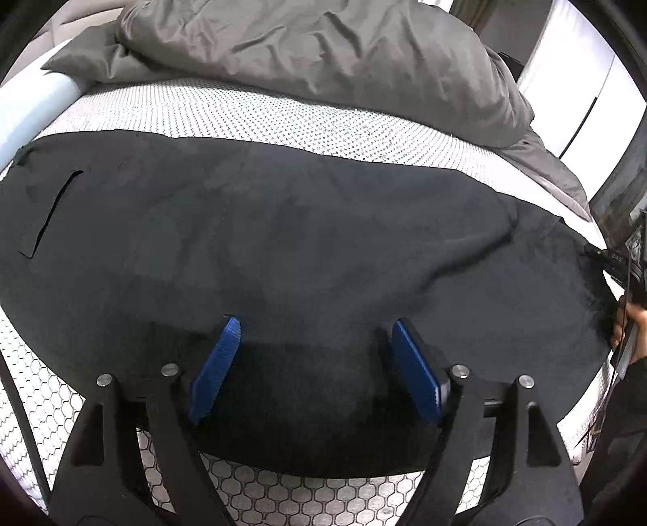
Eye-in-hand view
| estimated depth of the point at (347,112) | 14.9 in |
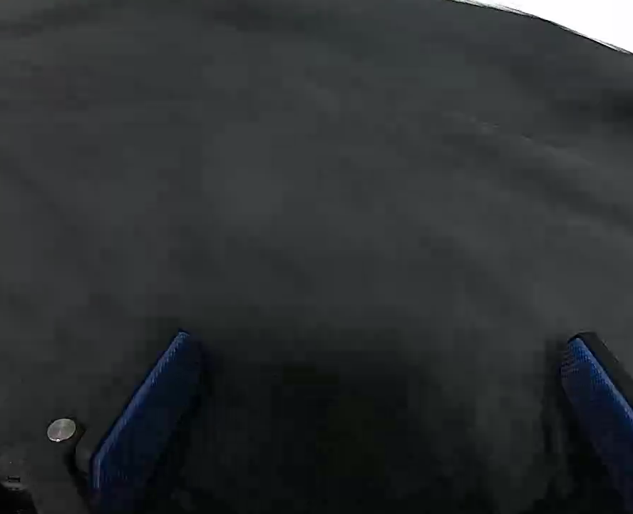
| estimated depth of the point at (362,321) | 4.7 in |
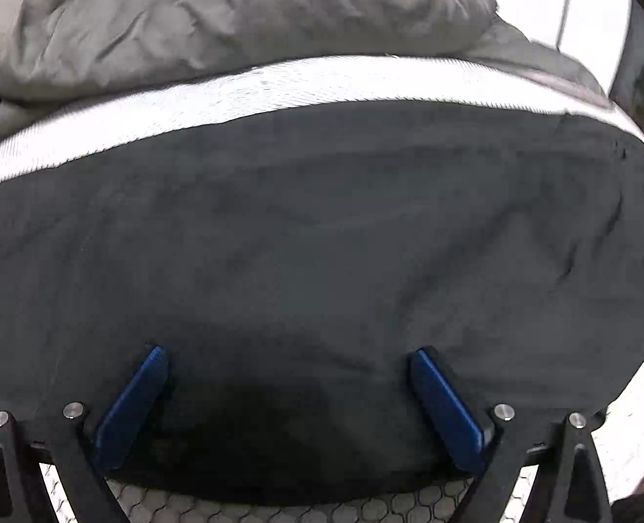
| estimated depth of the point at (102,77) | 11.4 in |
